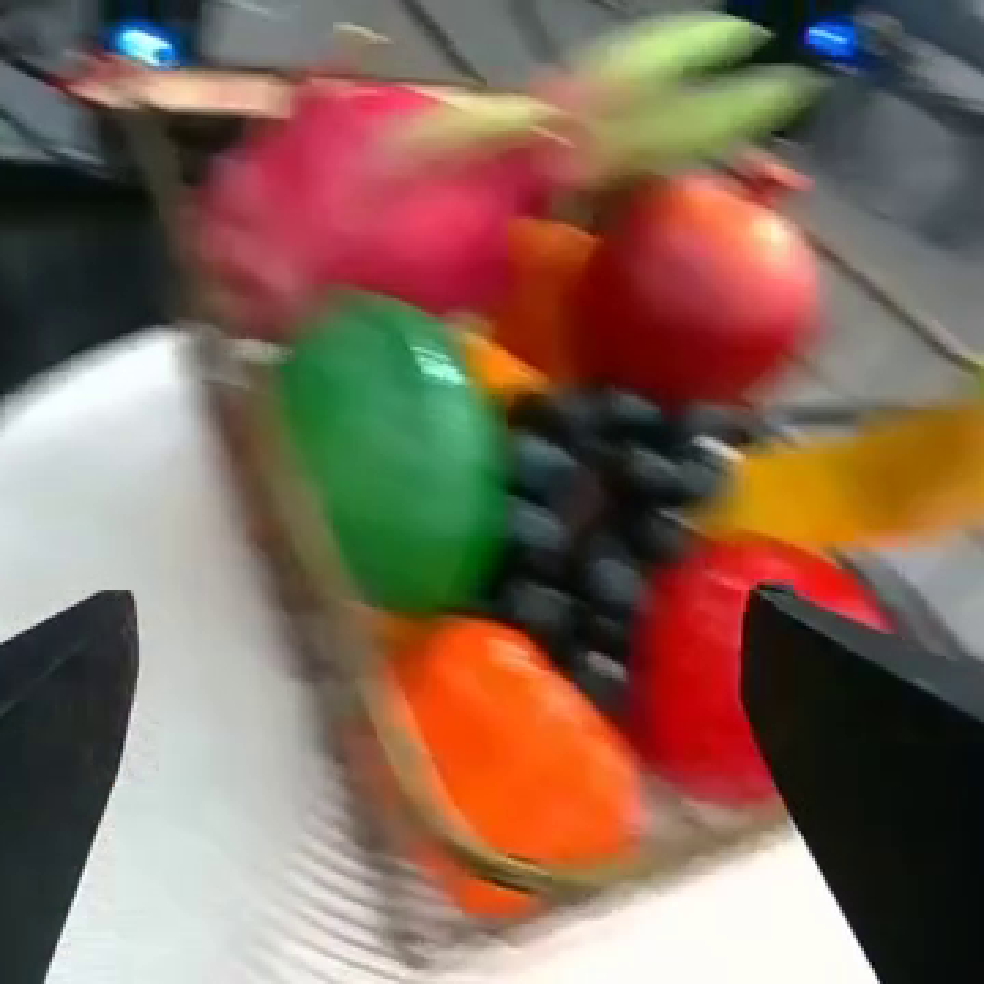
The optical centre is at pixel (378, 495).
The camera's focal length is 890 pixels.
position of the pomegranate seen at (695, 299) wrt camera, x right, y down, z forward, units centimetres? Answer: [9.5, -5.4, 26.1]
camera frame is x right, y down, z forward. where is the banana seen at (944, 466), in centimetres? Answer: [14.5, -0.4, 22.3]
